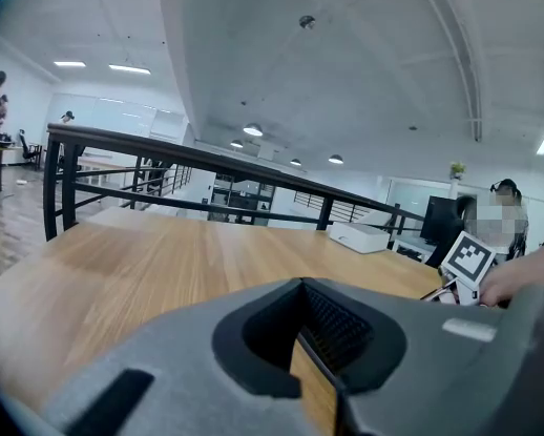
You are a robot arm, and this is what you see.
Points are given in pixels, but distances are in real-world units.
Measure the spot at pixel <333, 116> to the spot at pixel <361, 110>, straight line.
The Euclidean distance from the spot at pixel <333, 116> to the spot at pixel <361, 110> measures 34.8 inches.
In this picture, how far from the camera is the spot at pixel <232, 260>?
The z-distance from the camera to the spot at pixel <232, 260> is 15.1 inches.
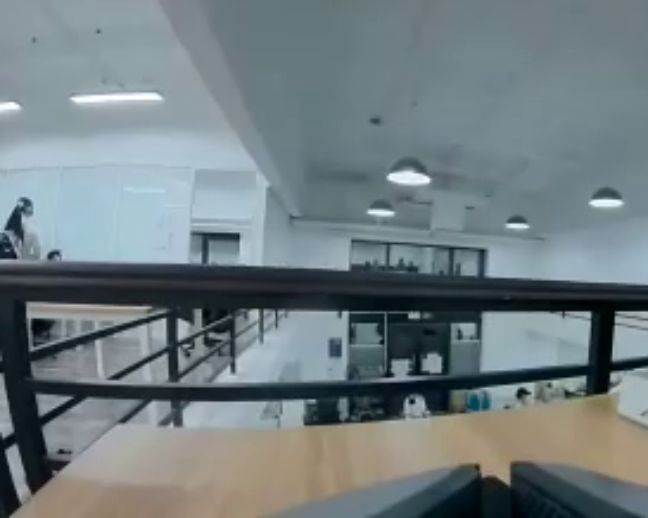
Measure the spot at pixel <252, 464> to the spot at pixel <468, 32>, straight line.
The Euclidean distance from the spot at pixel <252, 464> to the spot at pixel <468, 32> measures 156.6 inches.
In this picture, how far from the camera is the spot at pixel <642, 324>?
The z-distance from the camera to the spot at pixel <642, 324> is 169.3 inches.
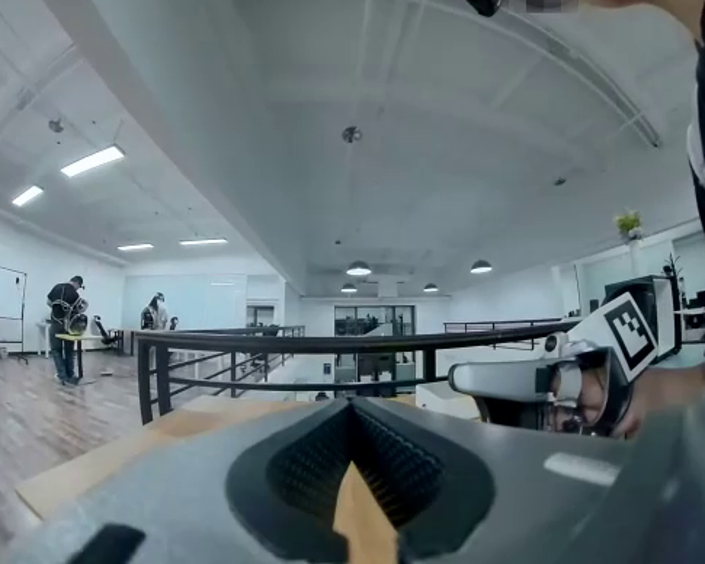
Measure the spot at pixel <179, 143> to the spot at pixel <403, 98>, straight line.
The Euclidean distance from the spot at pixel <179, 143> to the spot at pixel <403, 98> measures 95.7 inches.
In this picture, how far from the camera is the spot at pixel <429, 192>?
The z-distance from the camera to the spot at pixel <429, 192> is 156.3 inches.
